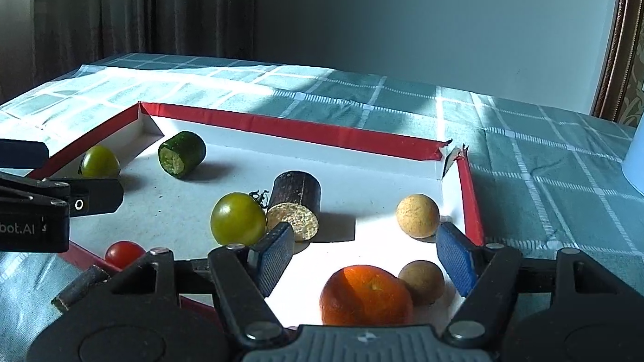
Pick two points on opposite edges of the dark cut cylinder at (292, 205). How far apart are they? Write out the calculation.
True span ≈ 3.2 cm
Endpoints: (268, 203), (319, 208)
Span in pixels = √((319 - 268)² + (208 - 203)²) = 51 px
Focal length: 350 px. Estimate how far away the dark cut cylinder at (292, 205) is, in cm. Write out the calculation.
Depth = focal length × true span / span in pixels = 350 × 3.2 / 51 = 22.0 cm
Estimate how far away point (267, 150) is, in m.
0.31
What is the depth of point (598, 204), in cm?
28.9
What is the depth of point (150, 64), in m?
0.56
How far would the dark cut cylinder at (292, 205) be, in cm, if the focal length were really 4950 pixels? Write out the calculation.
Depth = focal length × true span / span in pixels = 4950 × 3.2 / 51 = 310.6 cm
